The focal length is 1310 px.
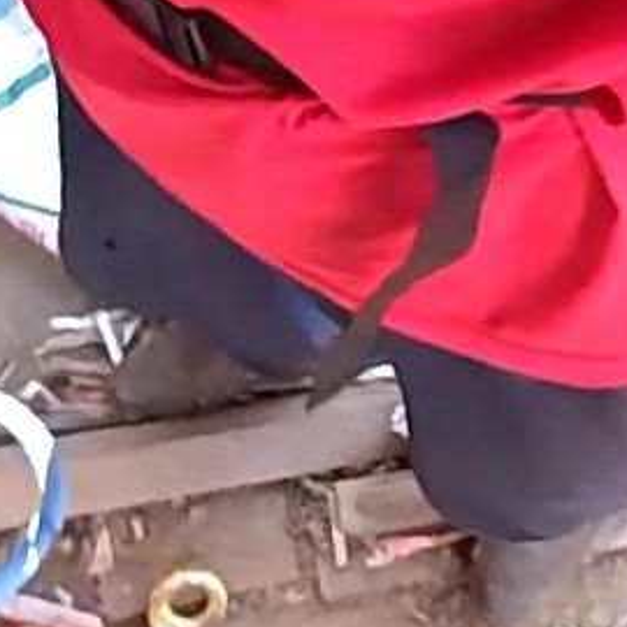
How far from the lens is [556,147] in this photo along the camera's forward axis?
0.459 m

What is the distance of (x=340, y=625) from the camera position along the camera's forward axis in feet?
4.402

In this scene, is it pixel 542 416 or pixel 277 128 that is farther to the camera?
pixel 542 416

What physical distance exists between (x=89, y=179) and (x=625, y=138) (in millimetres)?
416

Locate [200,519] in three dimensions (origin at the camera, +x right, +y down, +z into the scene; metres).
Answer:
(-0.115, 0.208, 1.357)

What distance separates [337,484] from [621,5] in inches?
39.42

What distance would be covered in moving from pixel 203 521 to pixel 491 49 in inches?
41.00

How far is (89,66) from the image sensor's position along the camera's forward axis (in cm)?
48.1

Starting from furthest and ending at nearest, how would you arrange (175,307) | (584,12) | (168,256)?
(175,307) → (168,256) → (584,12)

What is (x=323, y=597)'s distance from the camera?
4.417 ft

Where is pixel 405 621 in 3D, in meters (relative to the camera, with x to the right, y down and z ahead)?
(0.091, 0.304, 1.340)

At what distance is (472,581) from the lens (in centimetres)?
132.5

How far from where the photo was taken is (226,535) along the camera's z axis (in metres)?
1.353

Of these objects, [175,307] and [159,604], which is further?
[159,604]

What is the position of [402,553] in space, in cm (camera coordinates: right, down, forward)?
(8.8, 23.5, 132.3)

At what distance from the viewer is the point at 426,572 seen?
1.333m

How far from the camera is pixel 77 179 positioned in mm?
792

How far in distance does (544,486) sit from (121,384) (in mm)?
696

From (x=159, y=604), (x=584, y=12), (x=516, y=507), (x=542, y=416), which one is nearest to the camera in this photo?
(x=584, y=12)

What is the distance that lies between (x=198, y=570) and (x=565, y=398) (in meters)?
0.793

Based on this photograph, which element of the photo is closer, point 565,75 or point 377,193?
point 565,75

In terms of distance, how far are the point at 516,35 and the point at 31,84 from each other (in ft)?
3.685

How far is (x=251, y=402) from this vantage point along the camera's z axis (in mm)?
1370
